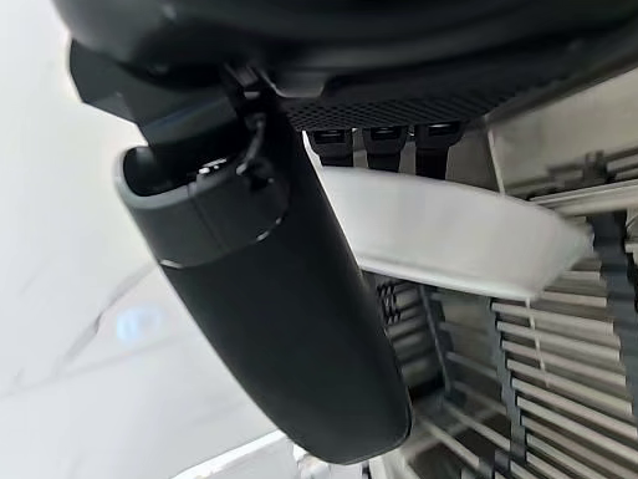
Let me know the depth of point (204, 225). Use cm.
Approximately 6.1 centimeters

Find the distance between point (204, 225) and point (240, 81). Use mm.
Approximately 23 millimeters

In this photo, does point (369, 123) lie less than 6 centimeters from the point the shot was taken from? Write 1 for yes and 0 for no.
0

